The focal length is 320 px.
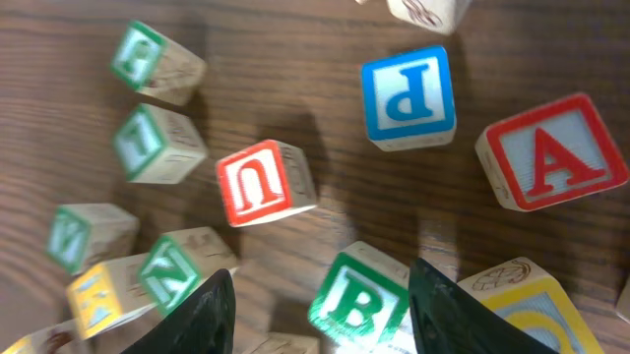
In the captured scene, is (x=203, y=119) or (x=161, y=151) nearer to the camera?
(x=161, y=151)

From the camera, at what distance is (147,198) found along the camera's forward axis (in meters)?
0.195

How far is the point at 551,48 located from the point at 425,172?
6.7cm

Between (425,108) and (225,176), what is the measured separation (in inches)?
3.36

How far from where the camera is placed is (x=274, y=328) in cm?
15.9

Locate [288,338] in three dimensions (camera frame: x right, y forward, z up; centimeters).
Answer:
(-1.1, 15.1, -7.8)

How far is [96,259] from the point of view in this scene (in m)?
0.179

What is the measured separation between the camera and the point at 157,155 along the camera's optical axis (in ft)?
0.505

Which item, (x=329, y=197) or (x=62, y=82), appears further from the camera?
(x=62, y=82)

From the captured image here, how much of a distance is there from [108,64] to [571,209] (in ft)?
0.887

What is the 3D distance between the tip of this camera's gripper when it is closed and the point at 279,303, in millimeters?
72

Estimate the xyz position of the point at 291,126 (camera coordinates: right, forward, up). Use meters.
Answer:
(-0.010, 0.162, 0.025)

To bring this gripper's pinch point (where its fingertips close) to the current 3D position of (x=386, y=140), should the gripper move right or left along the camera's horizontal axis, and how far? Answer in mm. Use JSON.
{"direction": "right", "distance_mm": 27}

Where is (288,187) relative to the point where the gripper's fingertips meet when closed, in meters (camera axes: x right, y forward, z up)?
(-0.009, 0.034, 0.030)

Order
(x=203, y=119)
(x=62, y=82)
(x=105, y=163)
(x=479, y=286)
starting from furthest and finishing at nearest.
(x=62, y=82)
(x=105, y=163)
(x=203, y=119)
(x=479, y=286)

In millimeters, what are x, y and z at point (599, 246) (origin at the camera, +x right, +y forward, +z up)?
(104, 114, -26)

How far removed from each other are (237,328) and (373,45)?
15.8 centimetres

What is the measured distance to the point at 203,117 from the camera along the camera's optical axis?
0.602 ft

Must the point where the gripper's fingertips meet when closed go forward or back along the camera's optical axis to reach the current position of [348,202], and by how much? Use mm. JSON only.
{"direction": "forward", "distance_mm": 54}

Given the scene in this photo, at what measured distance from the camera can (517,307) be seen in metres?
0.097

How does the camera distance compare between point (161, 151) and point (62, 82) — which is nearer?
point (161, 151)

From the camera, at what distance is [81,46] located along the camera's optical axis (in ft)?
0.750

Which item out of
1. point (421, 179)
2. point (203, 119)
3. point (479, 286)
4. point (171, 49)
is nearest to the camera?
point (479, 286)

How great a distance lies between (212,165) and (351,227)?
86mm

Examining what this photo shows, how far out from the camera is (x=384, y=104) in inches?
4.56

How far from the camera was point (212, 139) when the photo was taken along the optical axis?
180 millimetres

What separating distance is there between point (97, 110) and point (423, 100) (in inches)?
8.46
